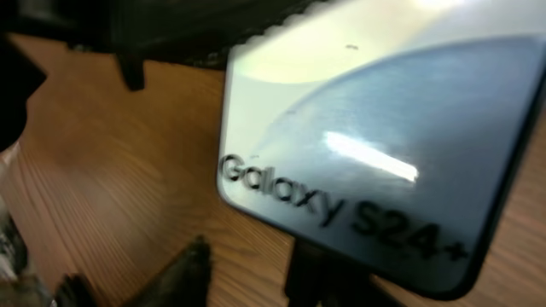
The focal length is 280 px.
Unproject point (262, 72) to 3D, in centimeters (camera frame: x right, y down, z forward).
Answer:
(-0.2, -2.2, 7.8)

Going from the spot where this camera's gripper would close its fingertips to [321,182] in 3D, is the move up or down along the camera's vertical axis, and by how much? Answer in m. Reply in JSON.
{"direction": "up", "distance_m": 0.027}

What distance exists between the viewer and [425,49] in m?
0.06

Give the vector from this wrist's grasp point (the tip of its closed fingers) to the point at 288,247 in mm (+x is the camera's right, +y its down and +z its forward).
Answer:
(20, 67, 202)

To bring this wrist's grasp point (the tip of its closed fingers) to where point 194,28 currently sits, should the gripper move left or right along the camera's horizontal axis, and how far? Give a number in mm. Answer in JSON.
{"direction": "left", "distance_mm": 20}

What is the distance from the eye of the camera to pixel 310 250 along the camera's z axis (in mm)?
83

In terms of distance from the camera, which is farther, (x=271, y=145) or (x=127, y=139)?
(x=127, y=139)

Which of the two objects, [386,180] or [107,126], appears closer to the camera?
[386,180]

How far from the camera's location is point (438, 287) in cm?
6.2

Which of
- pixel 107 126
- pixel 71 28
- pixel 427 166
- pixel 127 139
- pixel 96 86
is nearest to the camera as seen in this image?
pixel 427 166

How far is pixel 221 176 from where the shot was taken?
0.302ft

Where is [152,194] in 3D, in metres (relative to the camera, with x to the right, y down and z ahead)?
(-0.175, 0.063, 0.407)

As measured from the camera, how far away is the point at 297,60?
0.237 ft

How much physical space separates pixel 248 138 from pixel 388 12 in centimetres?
4.9

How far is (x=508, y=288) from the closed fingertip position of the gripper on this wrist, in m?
0.23

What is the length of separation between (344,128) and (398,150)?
1.4cm

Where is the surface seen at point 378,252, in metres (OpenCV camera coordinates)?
(0.027, 0.025, 0.068)

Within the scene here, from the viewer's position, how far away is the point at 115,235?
1.373 ft

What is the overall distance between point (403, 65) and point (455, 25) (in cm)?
1.1

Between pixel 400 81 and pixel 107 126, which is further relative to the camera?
pixel 107 126

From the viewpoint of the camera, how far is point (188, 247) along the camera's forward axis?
0.35 m

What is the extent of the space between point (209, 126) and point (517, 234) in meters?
0.35

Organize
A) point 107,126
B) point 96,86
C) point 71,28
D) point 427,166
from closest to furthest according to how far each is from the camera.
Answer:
1. point 427,166
2. point 71,28
3. point 107,126
4. point 96,86

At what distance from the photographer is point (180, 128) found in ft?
1.39

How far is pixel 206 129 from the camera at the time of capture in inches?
15.66

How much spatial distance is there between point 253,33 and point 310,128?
29 mm

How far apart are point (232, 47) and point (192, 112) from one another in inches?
14.12
